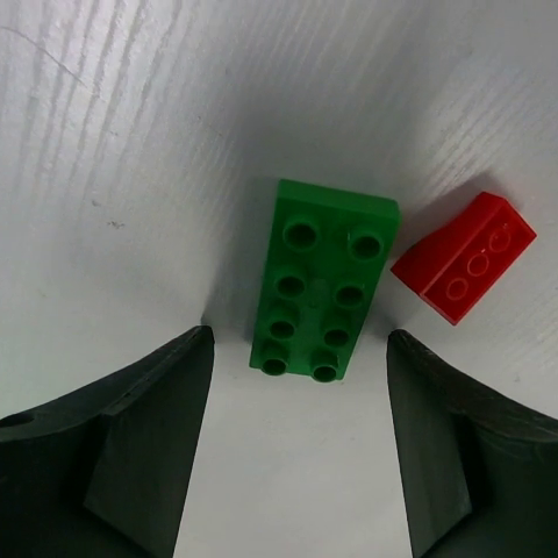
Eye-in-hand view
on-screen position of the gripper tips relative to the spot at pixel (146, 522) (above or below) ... above
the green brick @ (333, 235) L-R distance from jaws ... right: 1 cm
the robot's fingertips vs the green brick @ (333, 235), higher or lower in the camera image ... lower
